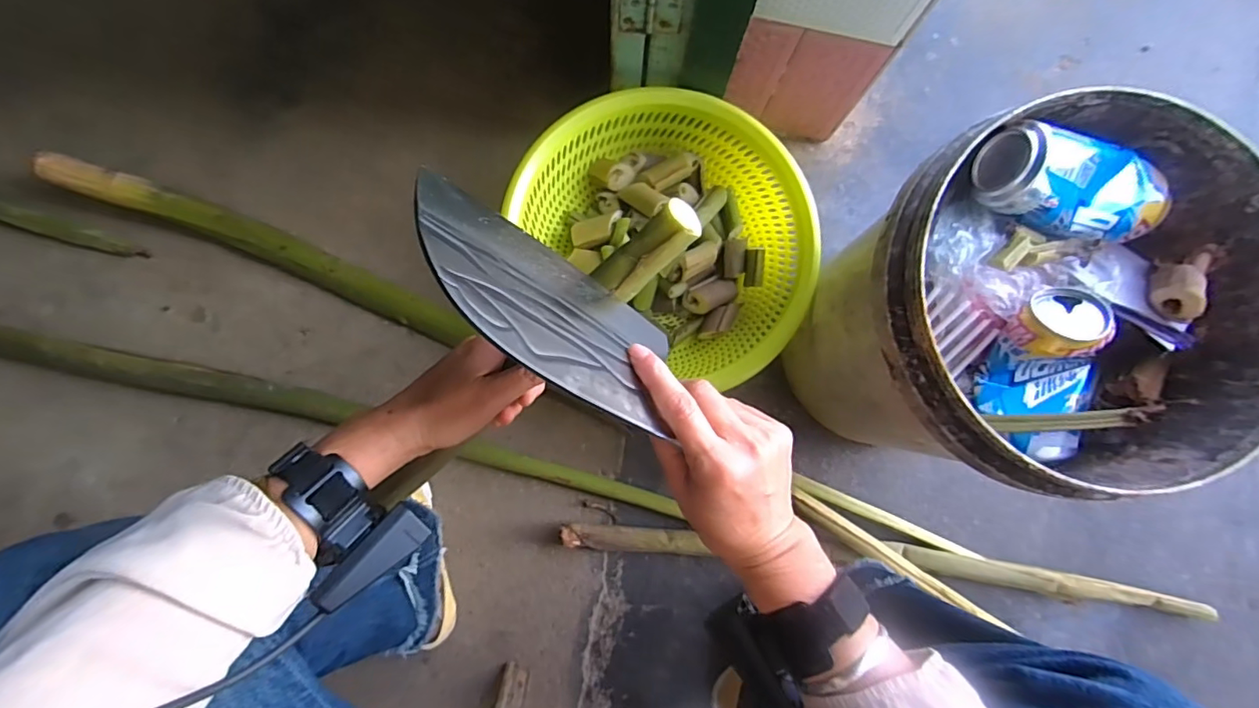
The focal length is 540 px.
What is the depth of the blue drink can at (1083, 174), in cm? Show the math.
Edge pixels: (974, 158), (1165, 217)
True size: about 16.4 cm
Apparent size = sqrt((1165 - 974)^2 + (217 - 158)^2) = 200 px
Distance from the camera = focal length * true size / apparent size = 540 * 16.4 / 200 = 44.3 cm
